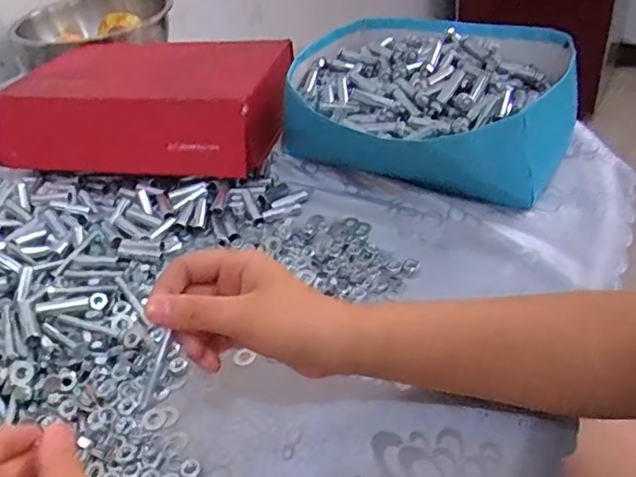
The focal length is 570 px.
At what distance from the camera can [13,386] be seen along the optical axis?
40.7 centimetres

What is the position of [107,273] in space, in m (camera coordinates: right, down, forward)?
(-0.181, 0.030, 0.493)

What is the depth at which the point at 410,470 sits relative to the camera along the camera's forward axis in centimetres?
34.8

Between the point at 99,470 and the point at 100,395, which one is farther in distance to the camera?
the point at 100,395

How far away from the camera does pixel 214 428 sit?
0.388 meters

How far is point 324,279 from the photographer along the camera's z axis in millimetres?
478

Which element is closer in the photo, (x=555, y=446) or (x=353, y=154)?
(x=555, y=446)

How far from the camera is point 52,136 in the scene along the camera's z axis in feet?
2.036

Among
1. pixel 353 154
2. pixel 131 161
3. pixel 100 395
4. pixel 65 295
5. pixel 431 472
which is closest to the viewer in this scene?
pixel 431 472

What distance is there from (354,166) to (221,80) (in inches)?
6.44

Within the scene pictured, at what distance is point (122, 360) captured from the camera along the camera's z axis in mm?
435

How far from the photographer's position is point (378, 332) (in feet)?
1.085

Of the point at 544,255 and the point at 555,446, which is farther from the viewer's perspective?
the point at 544,255

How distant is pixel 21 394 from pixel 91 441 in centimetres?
6.9

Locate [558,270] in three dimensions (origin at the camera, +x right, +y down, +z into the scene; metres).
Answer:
(0.194, 0.026, 0.460)

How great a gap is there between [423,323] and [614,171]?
1.166 ft

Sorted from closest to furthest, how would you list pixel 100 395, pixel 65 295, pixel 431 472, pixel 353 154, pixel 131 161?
pixel 431 472
pixel 100 395
pixel 65 295
pixel 353 154
pixel 131 161

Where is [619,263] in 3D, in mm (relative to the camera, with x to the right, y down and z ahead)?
(253, 21, 476)

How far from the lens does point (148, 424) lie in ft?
1.293

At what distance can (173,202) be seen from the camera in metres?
0.586

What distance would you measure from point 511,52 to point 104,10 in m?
0.636

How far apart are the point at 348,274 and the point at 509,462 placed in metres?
0.195

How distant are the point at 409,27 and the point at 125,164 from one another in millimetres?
388
